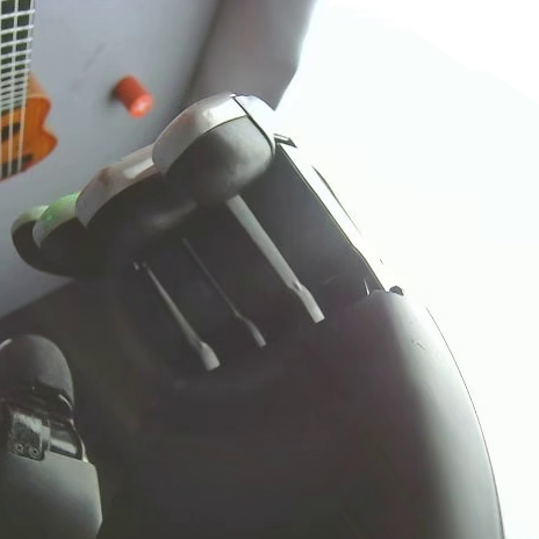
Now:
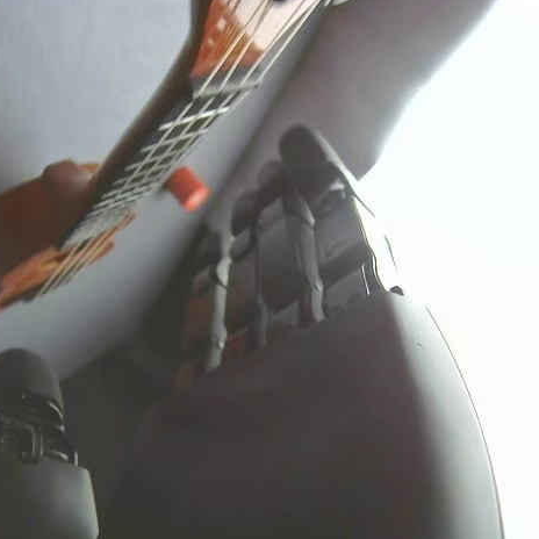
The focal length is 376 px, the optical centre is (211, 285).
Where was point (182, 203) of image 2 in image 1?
[129, 110]
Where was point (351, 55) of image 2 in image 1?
out of view
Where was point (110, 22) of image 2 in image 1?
out of view
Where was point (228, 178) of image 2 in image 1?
[181, 90]
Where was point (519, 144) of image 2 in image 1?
[420, 45]
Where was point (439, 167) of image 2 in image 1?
[356, 72]
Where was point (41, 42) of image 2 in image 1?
out of view
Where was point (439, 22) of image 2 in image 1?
out of view
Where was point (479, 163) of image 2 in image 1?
[389, 66]
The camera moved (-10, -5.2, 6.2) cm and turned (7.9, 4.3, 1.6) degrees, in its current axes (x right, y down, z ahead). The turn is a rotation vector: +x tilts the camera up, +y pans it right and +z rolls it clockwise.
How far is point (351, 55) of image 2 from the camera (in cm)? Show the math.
Match in image 1: out of view, so can't triangulate
Depth by eye ≈ 31.4 cm
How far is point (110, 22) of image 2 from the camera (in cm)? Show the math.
Match in image 1: out of view, so can't triangulate
Depth by eye ≈ 18.8 cm
